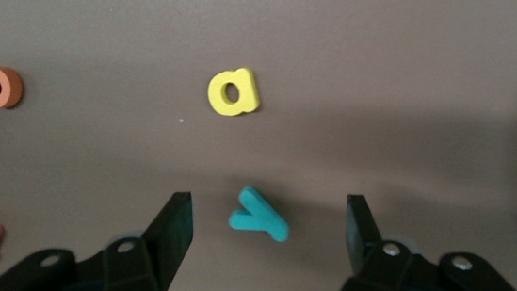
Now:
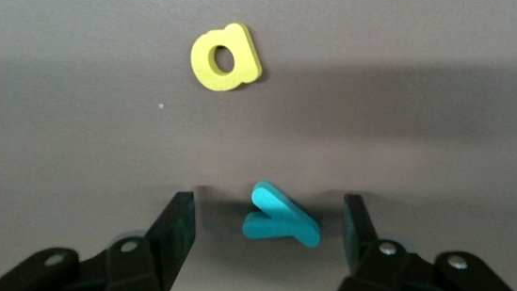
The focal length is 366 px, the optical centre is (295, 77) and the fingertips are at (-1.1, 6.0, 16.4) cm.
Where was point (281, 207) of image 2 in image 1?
[260, 208]
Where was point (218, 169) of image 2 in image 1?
[216, 173]
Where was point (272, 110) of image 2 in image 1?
[263, 134]
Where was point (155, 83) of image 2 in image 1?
[178, 103]
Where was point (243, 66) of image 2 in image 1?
[245, 99]
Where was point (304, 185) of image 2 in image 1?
[281, 192]
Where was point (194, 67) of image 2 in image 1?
[209, 96]
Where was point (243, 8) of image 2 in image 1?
[250, 56]
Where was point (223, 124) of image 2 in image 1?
[225, 140]
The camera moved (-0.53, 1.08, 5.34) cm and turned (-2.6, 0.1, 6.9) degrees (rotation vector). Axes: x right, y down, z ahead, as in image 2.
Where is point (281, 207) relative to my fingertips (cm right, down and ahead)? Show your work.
In image 1: (260, 208)
Lens distortion: small
Corrected for the turn = (260, 208) rotated by (2.6, -0.1, -6.9) degrees = (275, 193)
Shift in y = 193 - 207 = -14 px
Pixels from centre = 193 - 77 = 116 px
Depth = (focal length * move down - pixels from centre * move ahead) / shift = (366 * 1.08 - 116 * 5.34) / (-14) = (395.28 - 619.44) / (-14) = -224.16 / (-14) = 16.0 cm
Right of the camera = (x - centre x) * depth / focal length = (281 - 295) * 16.0 / 366 = -0.6 cm
Down from the camera = (y - centre y) * depth / focal length = (207 - 77) * 16.0 / 366 = 5.7 cm
From the fingertips = (right, down, depth) - fingertips = (-0.6, 5.7, 16.0) - (-1.1, 6.0, 16.4) = (0.5, -0.3, -0.4) cm
Would closing now pinch that exact spot? yes
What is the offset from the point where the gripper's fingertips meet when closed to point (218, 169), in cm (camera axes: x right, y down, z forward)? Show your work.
In image 1: (216, 173)
Lens distortion: small
Corrected for the turn = (216, 173) rotated by (2.6, -0.1, -6.9) degrees = (227, 164)
Shift in x = 227 - 218 = 9 px, too small to triangulate
Depth by eye: about 15.9 cm
Right of the camera = (x - centre x) * depth / focal length = (218 - 295) * 15.9 / 366 = -3.3 cm
Down from the camera = (y - centre y) * depth / focal length = (169 - 77) * 15.9 / 366 = 4.0 cm
From the fingertips = (right, down, depth) - fingertips = (-3.3, 4.0, 15.9) - (-1.1, 6.0, 16.4) = (-2.2, -2.0, -0.5) cm
Would closing now pinch that exact spot? no
